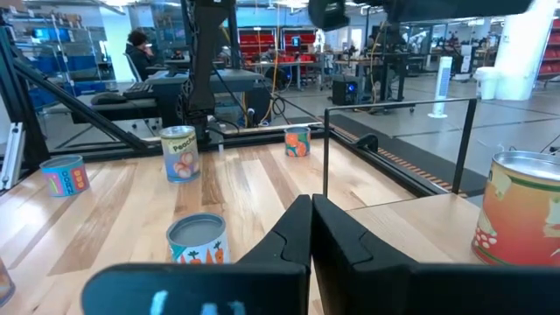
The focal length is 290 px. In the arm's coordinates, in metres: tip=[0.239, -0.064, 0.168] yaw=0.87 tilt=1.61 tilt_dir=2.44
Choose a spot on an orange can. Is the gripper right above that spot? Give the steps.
Orange can: at (516, 210)
Spot straight below the gripper: below the image
Gap right in the image ~ 0.186 m
Gap up in the image ~ 0.118 m
Image right, in the arm's axes = (cos(yaw), sin(yaw)) = (cos(0.87), sin(0.87)) = (0.645, 0.764)
Image up, in the arm's axes = (-sin(yaw), cos(yaw)) = (-0.764, 0.645)
Move = gap right * image right + gap up * image up = 0.186 * (0.645, 0.764) + 0.118 * (-0.764, 0.645) = (0.030, 0.218) m
Target = tip + move = (0.239, -0.064) + (0.030, 0.218) = (0.269, 0.154) m
Length of the move = sqrt(0.030**2 + 0.218**2) = 0.220 m
Lined up (within 0.02 m)? 0.220 >= 0.02, so no
